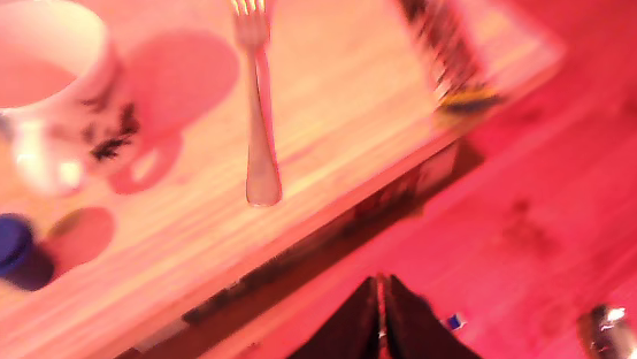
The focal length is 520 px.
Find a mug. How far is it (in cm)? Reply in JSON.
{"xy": [64, 112], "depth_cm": 27.2}
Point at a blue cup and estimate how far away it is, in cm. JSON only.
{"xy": [16, 261], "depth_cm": 26.9}
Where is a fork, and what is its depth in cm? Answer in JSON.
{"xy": [252, 25], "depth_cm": 40.2}
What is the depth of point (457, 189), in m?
0.49
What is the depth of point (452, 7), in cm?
40.0
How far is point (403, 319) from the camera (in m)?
0.11
